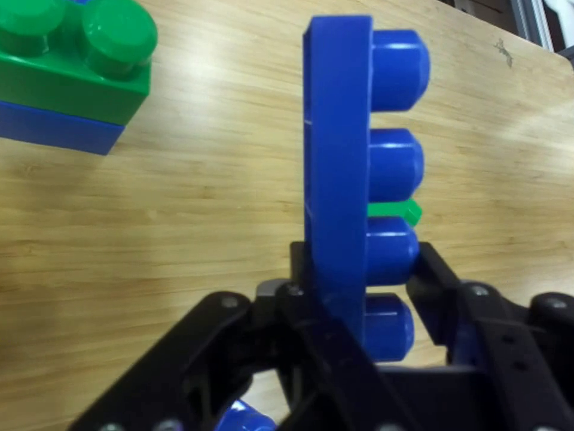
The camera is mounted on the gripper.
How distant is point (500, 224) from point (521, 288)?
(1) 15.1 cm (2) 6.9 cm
2
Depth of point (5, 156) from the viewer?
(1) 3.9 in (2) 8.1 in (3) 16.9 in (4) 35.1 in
2
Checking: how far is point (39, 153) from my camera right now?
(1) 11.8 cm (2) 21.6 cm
2
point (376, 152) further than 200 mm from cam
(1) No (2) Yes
1
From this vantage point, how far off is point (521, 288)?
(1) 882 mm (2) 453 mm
2
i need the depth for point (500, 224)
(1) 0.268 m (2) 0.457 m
2
